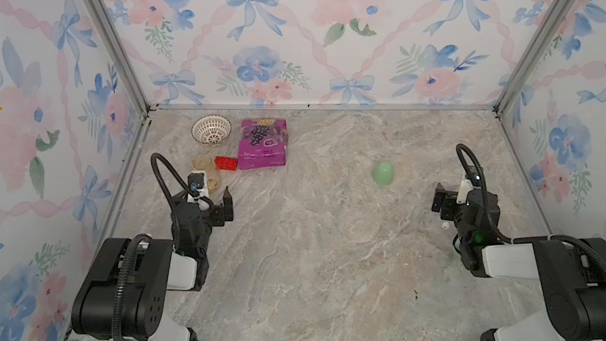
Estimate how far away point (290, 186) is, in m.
1.04
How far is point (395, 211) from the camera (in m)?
1.00
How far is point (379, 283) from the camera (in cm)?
87.8
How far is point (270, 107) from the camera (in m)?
1.27
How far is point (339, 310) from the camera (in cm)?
84.2
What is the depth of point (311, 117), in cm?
122.1
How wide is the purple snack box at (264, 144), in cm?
14.6
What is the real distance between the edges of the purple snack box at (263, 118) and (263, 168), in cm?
15.3
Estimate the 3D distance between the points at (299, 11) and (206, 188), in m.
0.54
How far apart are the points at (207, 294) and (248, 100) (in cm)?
63.1
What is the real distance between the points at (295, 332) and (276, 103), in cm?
72.0
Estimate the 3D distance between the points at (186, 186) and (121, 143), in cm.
48.6
